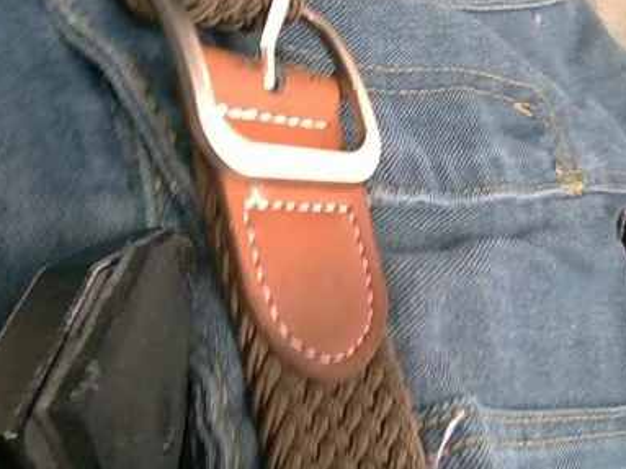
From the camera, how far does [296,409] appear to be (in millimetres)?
103

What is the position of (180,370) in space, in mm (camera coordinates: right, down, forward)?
(-18, 18, 87)

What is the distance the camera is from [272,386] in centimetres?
10.2

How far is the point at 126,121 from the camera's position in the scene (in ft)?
0.362

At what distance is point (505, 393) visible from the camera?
16.7 cm

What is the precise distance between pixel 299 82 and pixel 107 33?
0.118 feet

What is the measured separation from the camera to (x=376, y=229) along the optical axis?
146 mm

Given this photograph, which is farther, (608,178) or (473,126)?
(608,178)

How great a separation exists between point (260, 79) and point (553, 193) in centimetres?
13.0

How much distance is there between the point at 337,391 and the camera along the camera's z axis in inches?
4.31

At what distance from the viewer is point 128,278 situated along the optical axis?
0.245 feet

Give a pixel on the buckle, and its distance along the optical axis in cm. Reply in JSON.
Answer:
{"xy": [263, 103], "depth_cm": 11.9}

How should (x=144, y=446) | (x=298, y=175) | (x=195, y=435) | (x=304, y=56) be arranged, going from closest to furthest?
(x=144, y=446)
(x=195, y=435)
(x=298, y=175)
(x=304, y=56)

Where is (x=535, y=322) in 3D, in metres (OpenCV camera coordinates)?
(0.065, 0.026, 0.185)

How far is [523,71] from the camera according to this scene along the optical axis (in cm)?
23.3

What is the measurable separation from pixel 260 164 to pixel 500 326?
0.092m

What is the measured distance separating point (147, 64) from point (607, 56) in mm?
265

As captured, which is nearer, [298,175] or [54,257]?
[54,257]
